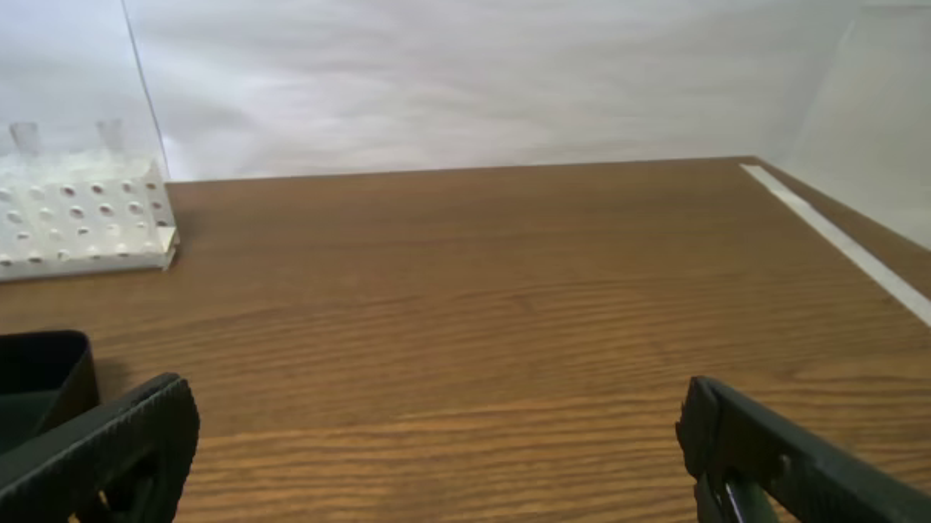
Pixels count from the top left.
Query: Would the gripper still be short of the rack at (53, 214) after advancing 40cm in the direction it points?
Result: no
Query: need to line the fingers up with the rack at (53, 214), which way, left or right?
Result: left
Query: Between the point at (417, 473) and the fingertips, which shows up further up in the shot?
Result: the fingertips
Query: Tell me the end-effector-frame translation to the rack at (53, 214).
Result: left by 31.4cm / down by 9.1cm / forward by 29.0cm
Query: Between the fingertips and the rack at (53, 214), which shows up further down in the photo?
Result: the fingertips
